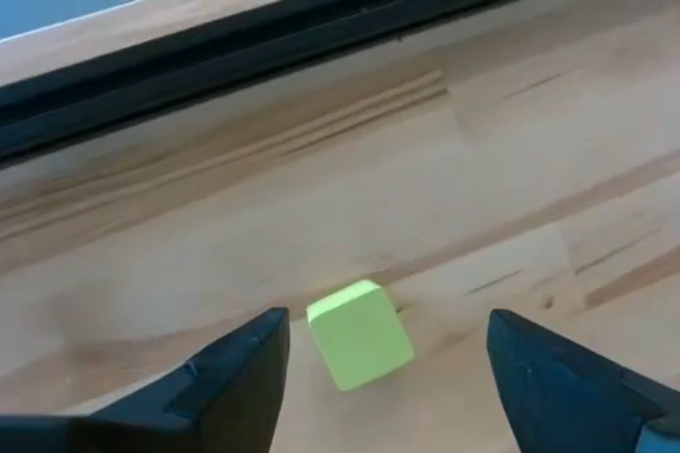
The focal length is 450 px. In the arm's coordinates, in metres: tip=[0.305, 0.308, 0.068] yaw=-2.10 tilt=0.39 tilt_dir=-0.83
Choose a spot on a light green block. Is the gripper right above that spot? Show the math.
Light green block: at (363, 344)
Going straight down, the gripper lands at: (368, 310)
Gap right in the image ≈ -0.002 m
Gap up in the image ≈ -0.013 m
Image right, in the arm's axes = (cos(yaw), sin(yaw)) = (cos(-2.10), sin(-2.10)) = (-0.505, -0.863)
Image up, in the arm's axes = (-sin(yaw), cos(yaw)) = (0.863, -0.505)
Move = gap right × image right + gap up × image up = -0.002 × (-0.505, -0.863) + (-0.013) × (0.863, -0.505) = (-0.010, 0.008) m
New position = tip + move = (0.305, 0.308) + (-0.010, 0.008) = (0.295, 0.316) m
Length of the move = √((-0.010)² + 0.008²) = 0.013 m
Lined up (within 0.02 m)? 0.013 < 0.02, so yes
